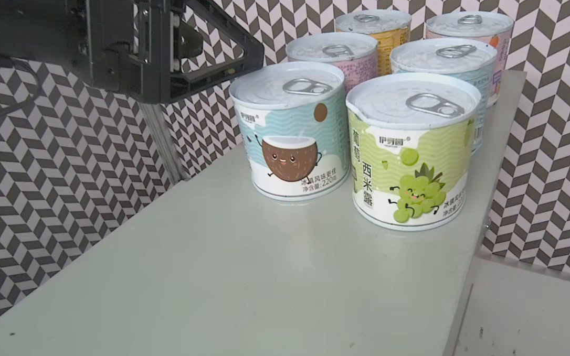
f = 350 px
Prompt: Measure the spot at 329,260 to the spot at 208,245, straight line. I need it in centimeters. No need to be exact.
Response: It's about 7 centimeters.

Prompt: What depth does the camera see the spot at 270,340 at (centimeters)? No need to be exact.
Response: The camera is 15 centimeters from the spot at 270,340.

Prompt: What's the camera depth reading for the spot at 208,245 (centimeters)? No need to be exact.
Response: Approximately 21 centimeters.

Prompt: Not the pixel distance, the real one: how far is the spot at 568,338 from the spot at 462,202 (centimeters)? No need to be exact.
Response: Close to 42 centimeters.

Prompt: Depth of the spot at 462,202 from the viewer (centimeters)? No need to be exact.
Response: Its depth is about 20 centimeters.

Prompt: Could you figure out which of the spot at 387,169 and the spot at 225,355 is farther away?
Response: The spot at 387,169 is deeper.

Prompt: I'm wondering how far the spot at 270,340 is from the spot at 225,355. I need it in centimeters. No need to be exact.
Response: 2 centimeters

